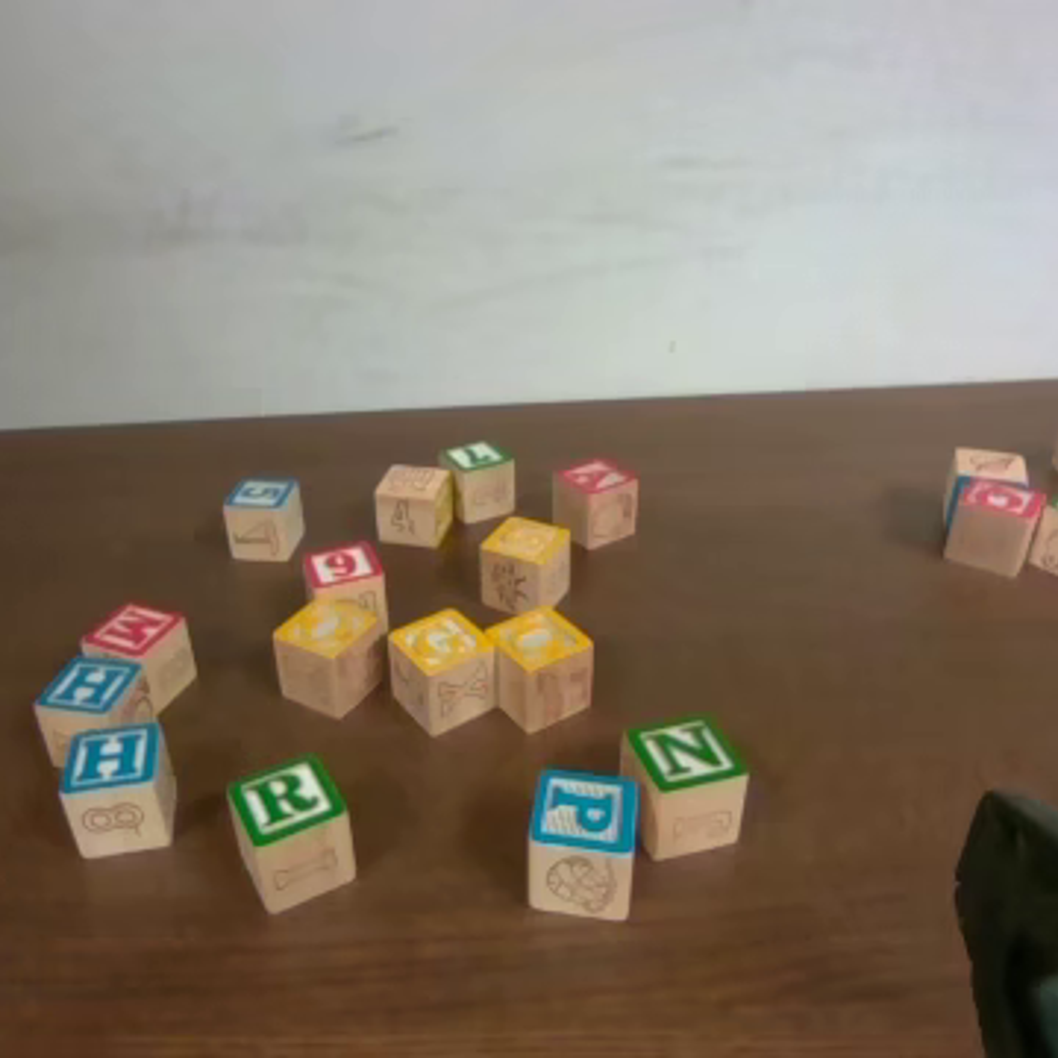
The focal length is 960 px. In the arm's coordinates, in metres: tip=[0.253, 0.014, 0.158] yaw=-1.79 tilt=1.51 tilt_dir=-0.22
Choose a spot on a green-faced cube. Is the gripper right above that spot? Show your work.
Green-faced cube: pixel (686, 768)
Going straight down, the gripper lands: below the picture
Gap right in the picture ~ 0.074 m
Gap up in the picture ~ 0.156 m
Picture right, in the arm's axes = (cos(yaw), sin(yaw)) = (cos(-1.79), sin(-1.79)) = (-0.217, -0.976)
Picture up, in the arm's axes = (-sin(yaw), cos(yaw)) = (0.976, -0.217)
Move = gap right * picture right + gap up * picture up = 0.074 * (-0.217, -0.976) + 0.156 * (0.976, -0.217) = (0.136, -0.106) m
Target = tip + move = (0.253, 0.014) + (0.136, -0.106) = (0.389, -0.092) m
Distance to move = sqrt(0.136**2 + (-0.106)**2) = 0.172 m
Lined up (within 0.02 m)? 0.172 >= 0.02, so no
